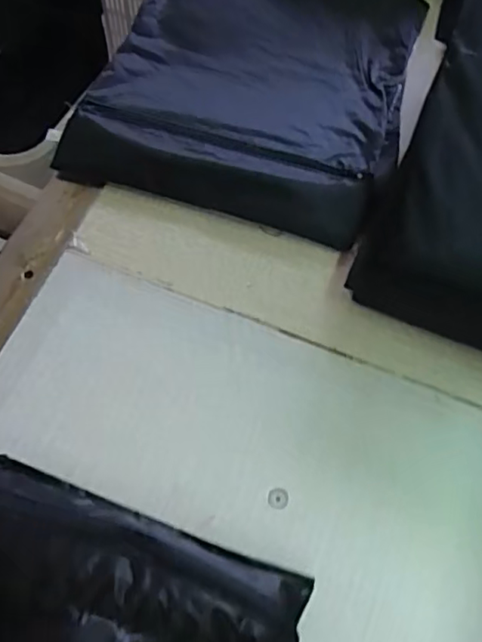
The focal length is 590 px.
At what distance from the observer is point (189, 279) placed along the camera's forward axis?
48.8cm

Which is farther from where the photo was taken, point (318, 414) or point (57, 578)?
point (318, 414)

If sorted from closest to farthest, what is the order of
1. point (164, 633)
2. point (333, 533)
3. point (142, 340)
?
point (164, 633)
point (333, 533)
point (142, 340)

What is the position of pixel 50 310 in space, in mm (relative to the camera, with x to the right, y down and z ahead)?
(-151, -9, 475)

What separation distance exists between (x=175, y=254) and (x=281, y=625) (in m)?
0.279

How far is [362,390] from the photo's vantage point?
46.0 centimetres

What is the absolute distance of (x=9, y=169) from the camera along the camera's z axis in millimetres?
1013

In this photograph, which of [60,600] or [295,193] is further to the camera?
[295,193]

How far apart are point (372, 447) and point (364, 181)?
0.220m

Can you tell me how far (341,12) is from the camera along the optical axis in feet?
2.131

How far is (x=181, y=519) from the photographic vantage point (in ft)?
1.357

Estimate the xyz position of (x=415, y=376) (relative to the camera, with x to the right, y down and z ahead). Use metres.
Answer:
(0.134, 0.042, 0.462)

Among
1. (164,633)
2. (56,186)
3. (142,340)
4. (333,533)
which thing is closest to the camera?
(164,633)

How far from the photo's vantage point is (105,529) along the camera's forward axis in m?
0.371

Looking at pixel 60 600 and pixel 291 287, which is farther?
pixel 291 287

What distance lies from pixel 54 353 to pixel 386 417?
10.10 inches

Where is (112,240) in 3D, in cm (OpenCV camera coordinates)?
(-10.8, -6.8, 49.9)

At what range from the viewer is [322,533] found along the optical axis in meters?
0.418

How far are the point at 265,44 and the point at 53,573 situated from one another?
519mm

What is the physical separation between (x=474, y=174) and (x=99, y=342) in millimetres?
310

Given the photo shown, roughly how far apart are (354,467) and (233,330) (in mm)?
138

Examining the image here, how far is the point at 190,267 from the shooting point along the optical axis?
19.39 inches

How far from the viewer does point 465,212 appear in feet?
1.379
